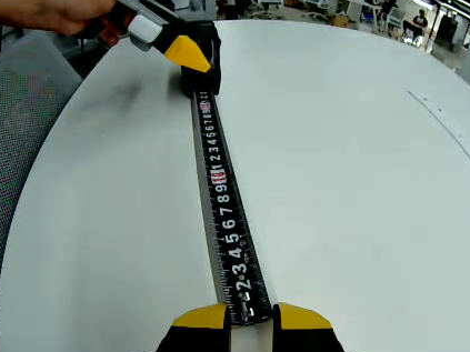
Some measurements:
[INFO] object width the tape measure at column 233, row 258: 0.024m.
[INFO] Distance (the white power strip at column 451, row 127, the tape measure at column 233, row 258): 0.408m.
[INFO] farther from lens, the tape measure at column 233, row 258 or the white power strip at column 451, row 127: The white power strip.
